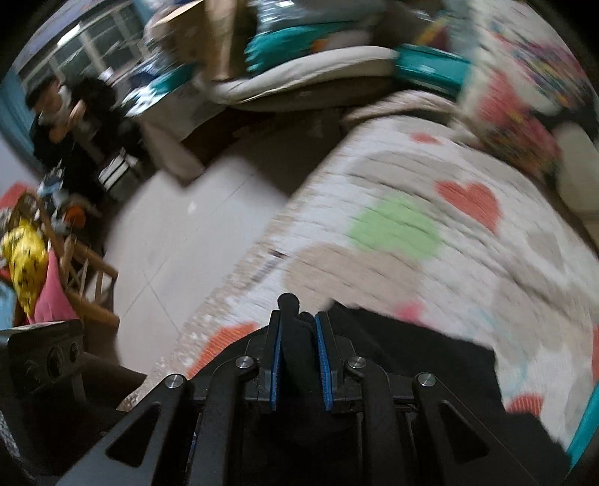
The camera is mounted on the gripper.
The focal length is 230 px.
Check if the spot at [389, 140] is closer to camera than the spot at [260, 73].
yes
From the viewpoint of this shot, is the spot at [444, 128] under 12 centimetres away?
no
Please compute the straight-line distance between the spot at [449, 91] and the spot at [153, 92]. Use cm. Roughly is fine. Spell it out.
one hundred twenty-two centimetres
